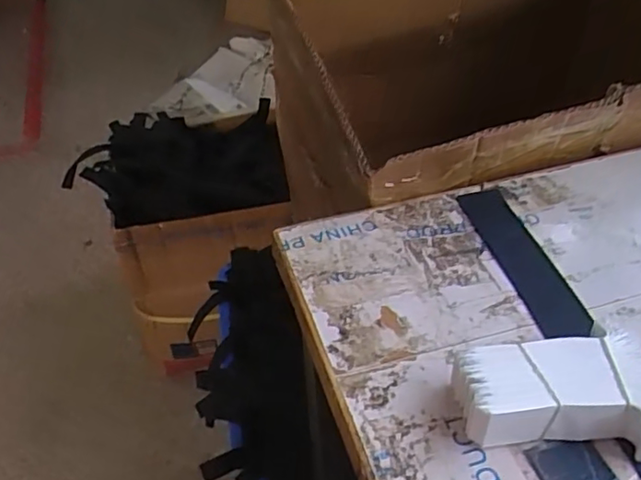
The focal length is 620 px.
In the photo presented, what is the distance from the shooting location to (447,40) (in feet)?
2.90

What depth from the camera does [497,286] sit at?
0.46m

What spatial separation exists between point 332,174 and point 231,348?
0.44m

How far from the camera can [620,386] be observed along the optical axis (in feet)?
1.14

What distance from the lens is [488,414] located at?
1.108ft

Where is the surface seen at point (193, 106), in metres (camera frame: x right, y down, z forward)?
(-0.435, -0.460, 2.121)

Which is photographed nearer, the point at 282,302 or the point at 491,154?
the point at 491,154

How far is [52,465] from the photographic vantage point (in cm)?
114.5

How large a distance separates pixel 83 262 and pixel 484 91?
1.11 meters

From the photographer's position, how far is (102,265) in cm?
158.6

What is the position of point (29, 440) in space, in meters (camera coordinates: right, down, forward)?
(-0.556, 0.383, 1.181)

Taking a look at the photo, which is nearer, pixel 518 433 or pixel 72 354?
pixel 518 433

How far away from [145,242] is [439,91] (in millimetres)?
558

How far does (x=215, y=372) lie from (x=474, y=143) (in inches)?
23.38

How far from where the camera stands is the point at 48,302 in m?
1.55

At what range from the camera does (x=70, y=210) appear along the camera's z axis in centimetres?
173.2

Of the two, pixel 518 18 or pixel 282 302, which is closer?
pixel 518 18

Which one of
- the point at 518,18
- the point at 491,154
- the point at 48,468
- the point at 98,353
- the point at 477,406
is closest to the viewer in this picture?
the point at 477,406

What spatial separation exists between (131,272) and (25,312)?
1.965 feet

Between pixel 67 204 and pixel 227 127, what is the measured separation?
0.67 metres

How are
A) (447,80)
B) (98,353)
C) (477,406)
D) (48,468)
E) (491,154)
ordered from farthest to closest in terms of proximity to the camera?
(98,353)
(48,468)
(447,80)
(491,154)
(477,406)

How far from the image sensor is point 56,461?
45.35 inches

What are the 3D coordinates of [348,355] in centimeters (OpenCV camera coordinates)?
(1.9, 7.7, 40.9)
